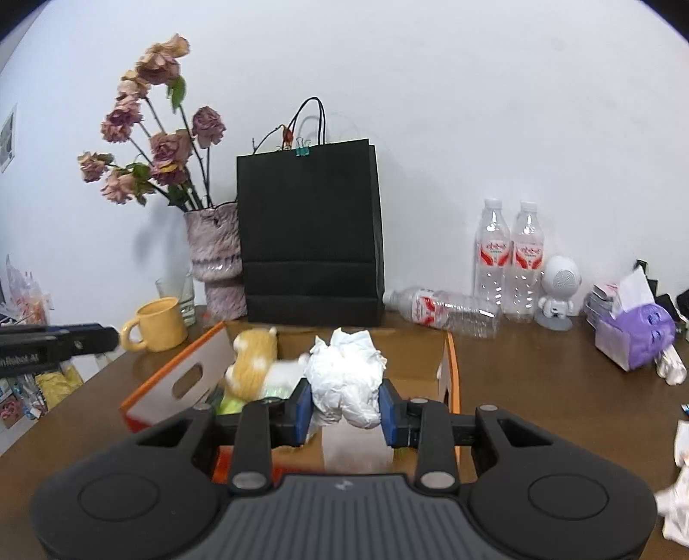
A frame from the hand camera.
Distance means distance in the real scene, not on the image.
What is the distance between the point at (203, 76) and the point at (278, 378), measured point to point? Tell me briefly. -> Around 27.5 inches, point to point.
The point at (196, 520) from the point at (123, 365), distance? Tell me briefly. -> About 23.6 inches, straight-line.
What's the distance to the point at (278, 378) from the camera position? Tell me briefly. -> About 14.4 inches.
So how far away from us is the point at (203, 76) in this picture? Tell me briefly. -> Estimated at 21.5 inches.
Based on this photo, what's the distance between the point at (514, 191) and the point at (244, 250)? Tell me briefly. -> 20.3 inches
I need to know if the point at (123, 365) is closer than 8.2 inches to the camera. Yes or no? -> No
